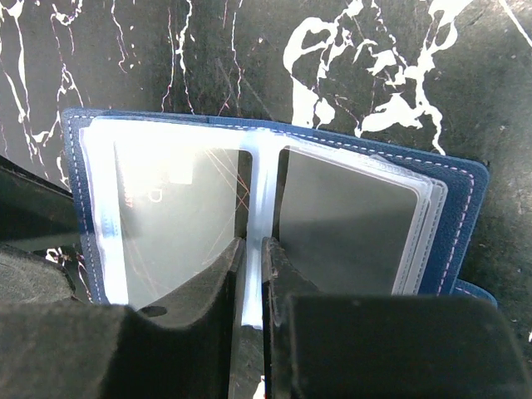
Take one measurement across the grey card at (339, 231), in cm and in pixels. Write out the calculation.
Physical size ≈ 4.6 cm
Edge pixels: (280, 212), (402, 251)
Size in pixels = √((402 - 280)² + (251 - 212)²) = 128 px
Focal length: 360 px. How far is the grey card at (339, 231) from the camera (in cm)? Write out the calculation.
Depth = focal length × physical size / size in pixels = 360 × 4.6 / 128 = 12.9 cm
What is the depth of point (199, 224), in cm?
15.3
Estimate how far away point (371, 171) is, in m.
0.117
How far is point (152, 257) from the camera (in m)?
0.161
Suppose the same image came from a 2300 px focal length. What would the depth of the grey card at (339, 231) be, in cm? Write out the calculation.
Depth = focal length × physical size / size in pixels = 2300 × 4.6 / 128 = 82.7 cm
